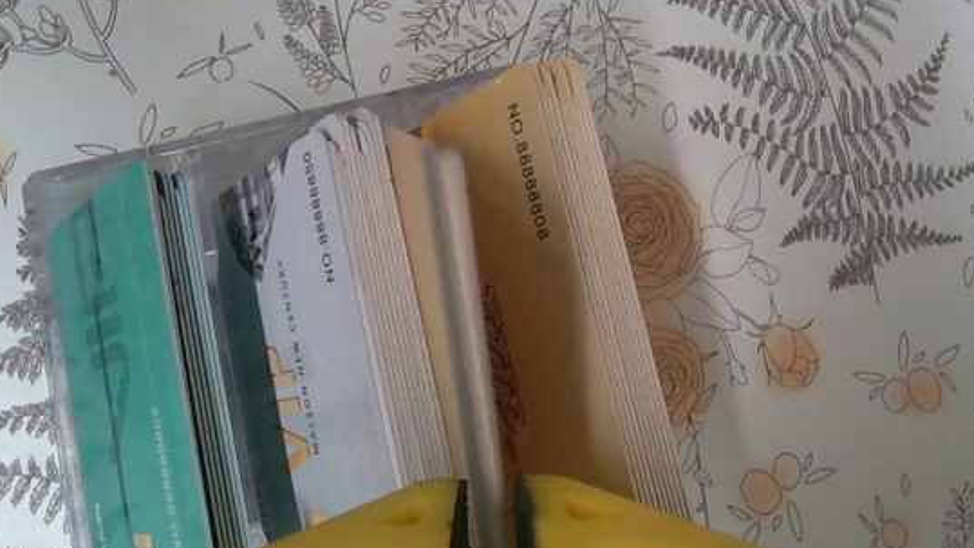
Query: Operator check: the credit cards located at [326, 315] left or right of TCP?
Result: Left.
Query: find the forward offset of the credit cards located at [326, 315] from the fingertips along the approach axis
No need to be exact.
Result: About 0.04 metres.
